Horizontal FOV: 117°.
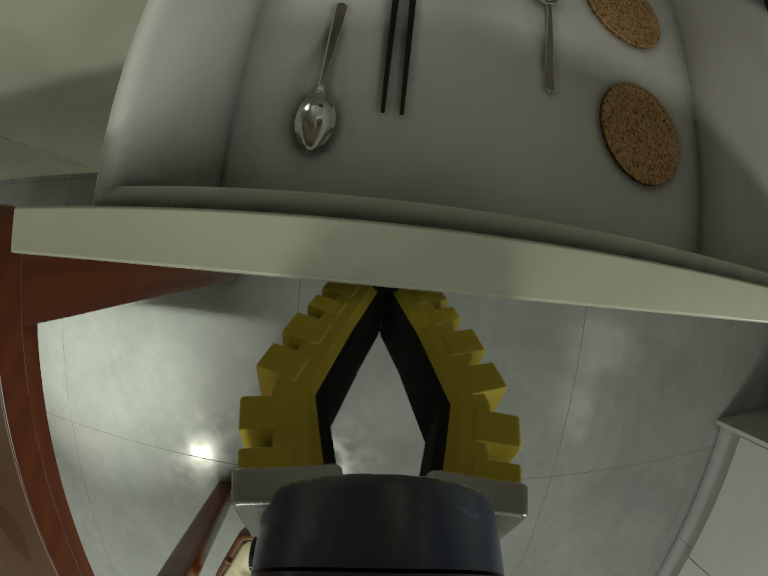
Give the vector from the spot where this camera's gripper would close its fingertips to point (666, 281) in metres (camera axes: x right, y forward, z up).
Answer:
(0.104, -0.011, 0.017)

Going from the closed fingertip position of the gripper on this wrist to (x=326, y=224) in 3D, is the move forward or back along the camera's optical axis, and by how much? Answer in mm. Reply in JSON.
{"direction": "back", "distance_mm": 20}

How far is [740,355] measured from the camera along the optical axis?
1047 millimetres

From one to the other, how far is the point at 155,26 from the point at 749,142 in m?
0.44

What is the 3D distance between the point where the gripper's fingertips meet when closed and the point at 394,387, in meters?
0.87

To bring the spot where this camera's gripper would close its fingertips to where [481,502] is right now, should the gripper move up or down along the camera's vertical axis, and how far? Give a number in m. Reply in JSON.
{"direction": "down", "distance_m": 0.025}

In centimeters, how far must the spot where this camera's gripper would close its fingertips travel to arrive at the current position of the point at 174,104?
16.4

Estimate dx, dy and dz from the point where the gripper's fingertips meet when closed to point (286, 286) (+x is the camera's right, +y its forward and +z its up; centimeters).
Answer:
(-24.5, 80.1, 1.8)

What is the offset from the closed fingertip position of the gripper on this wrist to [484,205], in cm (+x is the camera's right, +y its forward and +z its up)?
(7.4, 14.2, 7.5)

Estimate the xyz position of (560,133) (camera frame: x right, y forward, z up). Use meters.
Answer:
(0.143, 0.263, 0.125)

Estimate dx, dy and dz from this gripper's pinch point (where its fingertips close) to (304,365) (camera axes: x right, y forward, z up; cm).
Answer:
(-1.9, -3.1, -0.5)

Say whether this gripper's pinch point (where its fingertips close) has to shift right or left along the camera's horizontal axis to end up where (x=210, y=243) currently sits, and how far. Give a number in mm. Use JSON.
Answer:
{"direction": "left", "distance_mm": 50}

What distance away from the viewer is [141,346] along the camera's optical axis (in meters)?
0.91

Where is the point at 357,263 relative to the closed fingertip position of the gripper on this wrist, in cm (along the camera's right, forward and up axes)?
(-0.7, -1.8, 2.1)

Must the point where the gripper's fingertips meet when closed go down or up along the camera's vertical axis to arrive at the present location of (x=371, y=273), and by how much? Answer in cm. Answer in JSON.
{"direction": "up", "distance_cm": 1.8}

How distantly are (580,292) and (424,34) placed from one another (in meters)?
0.25

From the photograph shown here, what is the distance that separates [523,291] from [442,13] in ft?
0.89

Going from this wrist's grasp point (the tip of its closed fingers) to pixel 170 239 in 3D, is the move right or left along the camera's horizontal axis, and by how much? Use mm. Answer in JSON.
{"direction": "left", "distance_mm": 63}

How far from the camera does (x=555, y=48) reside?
258mm

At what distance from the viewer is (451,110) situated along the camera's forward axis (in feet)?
0.84
